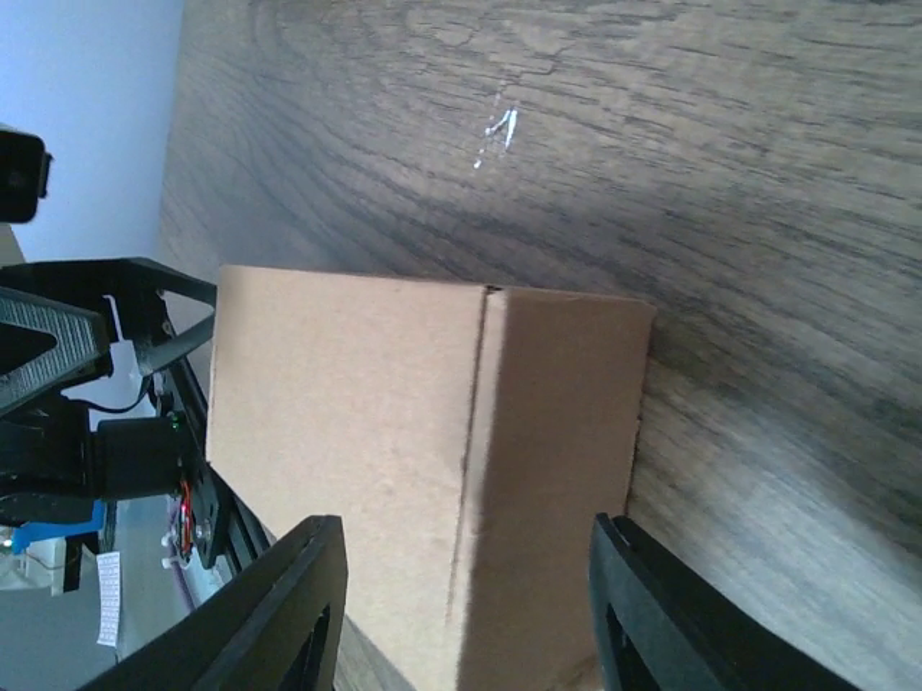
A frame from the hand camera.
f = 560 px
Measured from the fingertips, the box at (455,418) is 2.6cm away.
